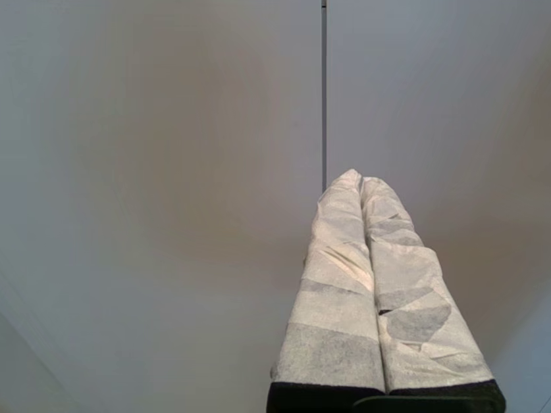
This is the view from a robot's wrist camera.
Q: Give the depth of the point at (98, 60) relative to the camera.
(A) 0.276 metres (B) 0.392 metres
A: (B) 0.392 metres
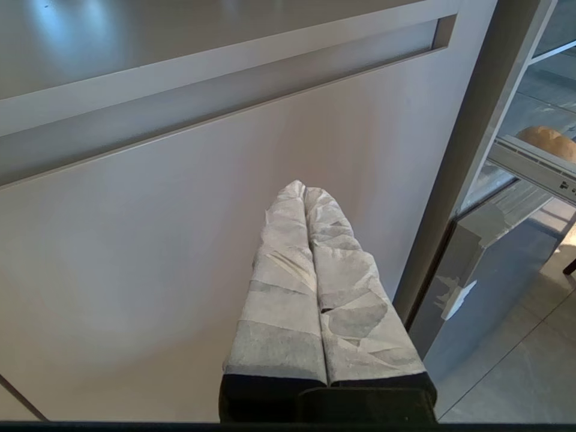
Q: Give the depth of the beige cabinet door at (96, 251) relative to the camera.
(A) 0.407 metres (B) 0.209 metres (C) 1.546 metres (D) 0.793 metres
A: (B) 0.209 metres
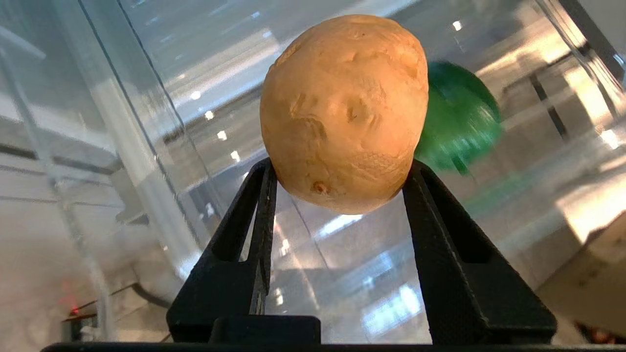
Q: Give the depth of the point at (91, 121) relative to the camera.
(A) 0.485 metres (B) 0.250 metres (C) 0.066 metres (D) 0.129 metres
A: (B) 0.250 metres
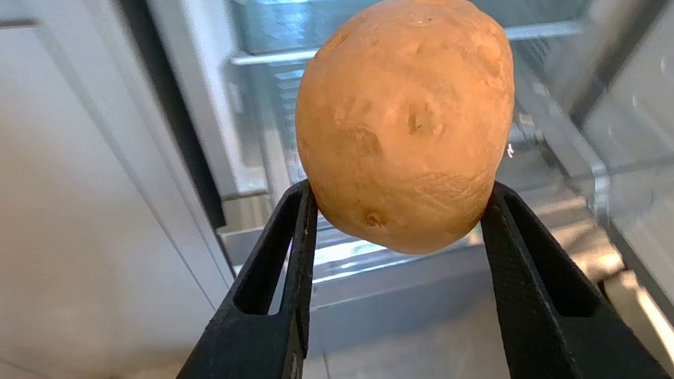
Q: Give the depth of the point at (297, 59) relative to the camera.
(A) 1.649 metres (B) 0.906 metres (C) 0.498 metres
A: (C) 0.498 metres
